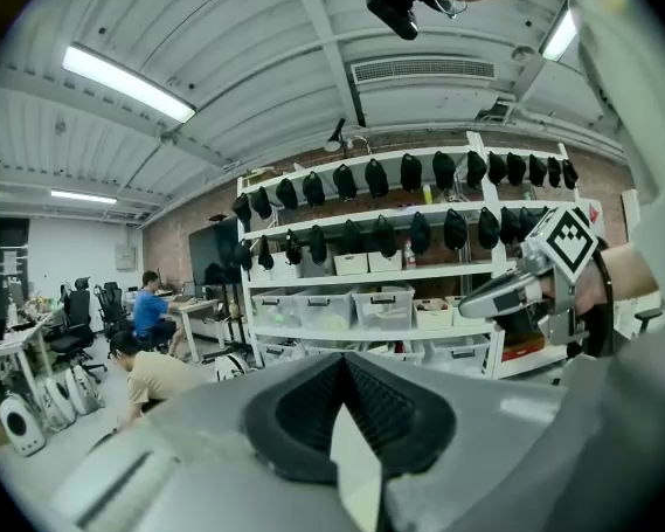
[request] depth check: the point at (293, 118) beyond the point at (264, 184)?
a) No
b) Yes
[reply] b
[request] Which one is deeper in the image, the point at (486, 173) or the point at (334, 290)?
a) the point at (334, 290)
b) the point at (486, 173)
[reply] a
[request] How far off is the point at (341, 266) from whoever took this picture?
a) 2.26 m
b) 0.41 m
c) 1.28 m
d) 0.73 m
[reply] c
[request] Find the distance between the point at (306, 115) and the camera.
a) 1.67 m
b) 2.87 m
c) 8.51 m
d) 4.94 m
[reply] a
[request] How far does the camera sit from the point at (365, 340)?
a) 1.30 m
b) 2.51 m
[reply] a
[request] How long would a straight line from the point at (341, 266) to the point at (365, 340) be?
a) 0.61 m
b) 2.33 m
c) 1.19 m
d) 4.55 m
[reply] a
